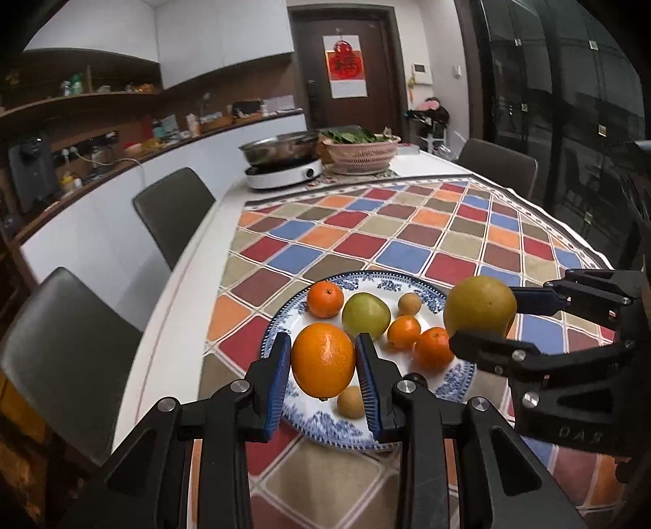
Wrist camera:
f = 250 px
Is the green pear at (365, 316) over 2.7 in wide? (yes/no)
No.
Going by the photo, to move the grapefruit at (479, 311) to where the blue-and-white plate at (379, 281) is, would you go right or left?
Left.
Please state whether the grapefruit at (479, 311) is down or up from the hotpot cooker at (283, 163) in the image frame.
Down.
Which side is the hotpot cooker at (283, 163) on compared to the grapefruit at (479, 311) in the image, right or left?
Left.
In the frame, is the green pear at (365, 316) to the right or to the left of the grapefruit at (479, 311)?
Left.
to bring the blue-and-white plate at (379, 281) to the grapefruit at (479, 311), closer to camera or farther from camera?
Closer.
The hotpot cooker at (283, 163) is the goal; which way does the blue-and-white plate at (379, 281) move relative to the camera: farther or closer?
Farther.
